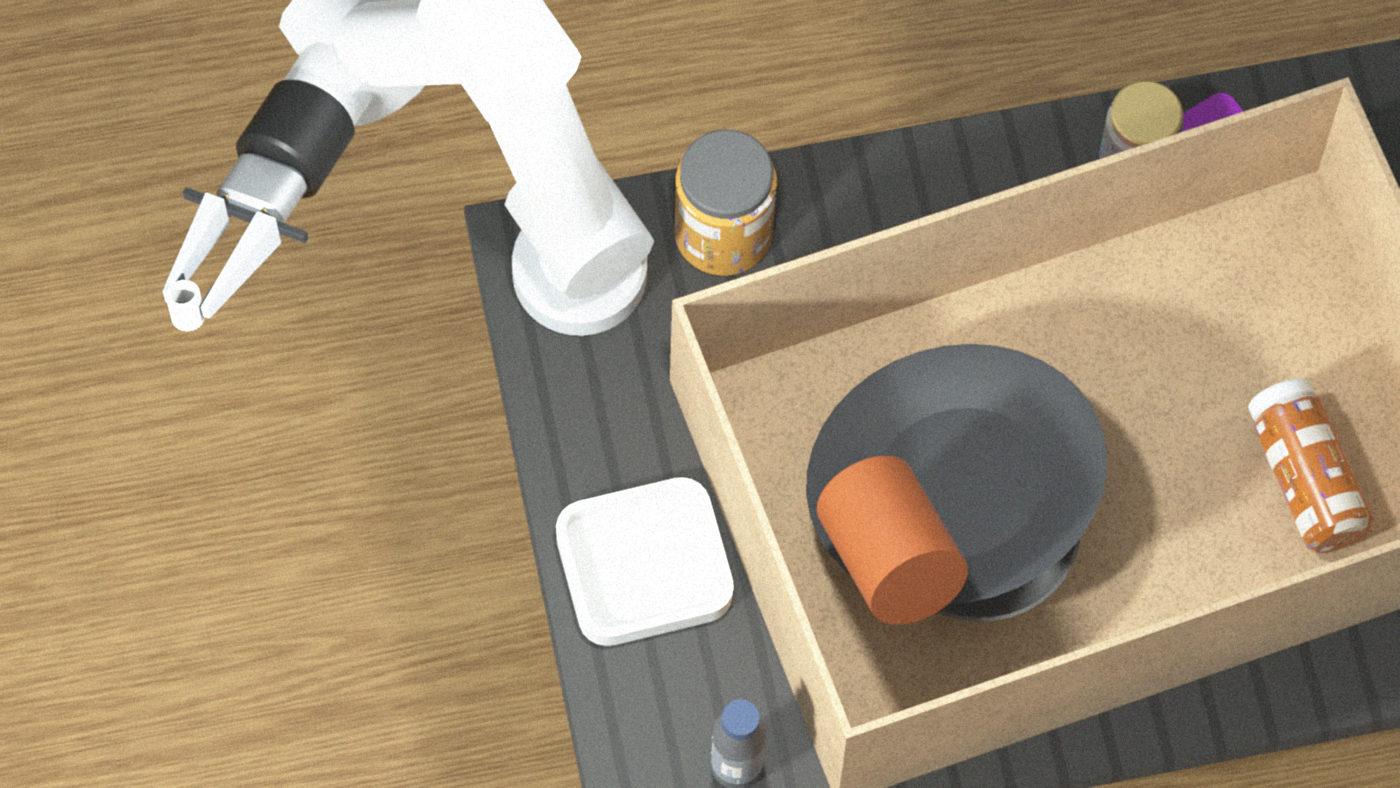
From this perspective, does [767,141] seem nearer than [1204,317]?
No

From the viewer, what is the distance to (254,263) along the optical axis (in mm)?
3940

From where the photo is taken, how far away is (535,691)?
4.836 meters

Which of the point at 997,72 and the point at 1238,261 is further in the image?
the point at 997,72

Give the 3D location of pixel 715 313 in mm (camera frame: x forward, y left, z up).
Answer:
(4190, -13, 66)

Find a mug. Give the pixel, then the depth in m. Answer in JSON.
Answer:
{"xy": [891, 540], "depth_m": 4.027}

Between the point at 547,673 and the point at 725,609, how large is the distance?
2.139 ft

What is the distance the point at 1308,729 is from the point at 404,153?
1.275 metres

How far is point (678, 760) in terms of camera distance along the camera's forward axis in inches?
164.47

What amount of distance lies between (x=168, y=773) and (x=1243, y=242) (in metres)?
1.170

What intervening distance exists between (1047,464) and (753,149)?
36.2cm

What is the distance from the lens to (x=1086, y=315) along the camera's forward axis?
14.214 ft

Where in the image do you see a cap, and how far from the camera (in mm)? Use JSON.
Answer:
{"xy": [185, 305], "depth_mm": 3895}

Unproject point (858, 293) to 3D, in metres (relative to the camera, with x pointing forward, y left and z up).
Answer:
(4.264, -0.133, 0.084)

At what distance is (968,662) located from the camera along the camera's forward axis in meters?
4.211

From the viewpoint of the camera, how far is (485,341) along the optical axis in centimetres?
497.3

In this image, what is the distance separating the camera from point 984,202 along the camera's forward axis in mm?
4188

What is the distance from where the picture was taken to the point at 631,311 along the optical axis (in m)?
4.322
